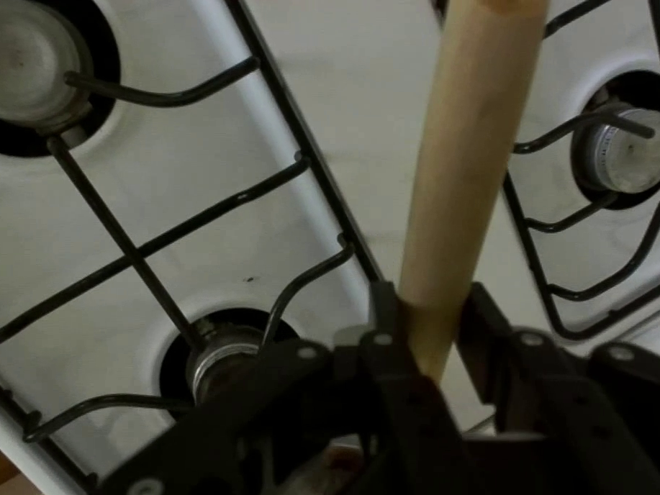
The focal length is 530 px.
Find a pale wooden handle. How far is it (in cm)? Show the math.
Position in the image: (472, 143)
Endpoints: (414, 178), (498, 194)
Size in pixels = sqrt((498 - 414)^2 + (194 - 178)^2) = 86 px
Actual size ≈ 2.0 cm
Depth = focal length * actual size / size in pixels = 530 * 2.0 / 86 = 12.3 cm
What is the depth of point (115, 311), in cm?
32.5
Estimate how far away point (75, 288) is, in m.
0.275
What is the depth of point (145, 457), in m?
0.088
